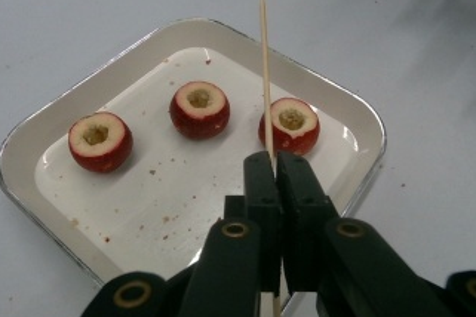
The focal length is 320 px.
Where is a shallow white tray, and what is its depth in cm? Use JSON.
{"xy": [128, 218], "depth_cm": 15.1}
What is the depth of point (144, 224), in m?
0.150
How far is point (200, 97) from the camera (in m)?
0.172
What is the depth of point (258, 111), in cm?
18.7
